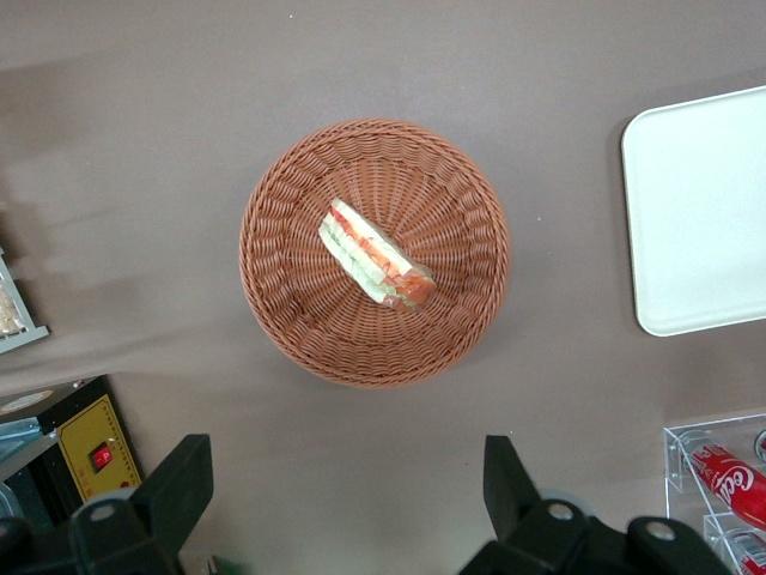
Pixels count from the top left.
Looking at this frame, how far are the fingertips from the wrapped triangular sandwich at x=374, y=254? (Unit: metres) 0.300m
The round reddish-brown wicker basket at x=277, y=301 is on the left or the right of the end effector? left
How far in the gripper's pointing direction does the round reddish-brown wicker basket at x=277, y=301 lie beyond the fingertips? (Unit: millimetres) 378mm
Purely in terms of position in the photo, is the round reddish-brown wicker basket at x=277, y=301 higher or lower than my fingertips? higher
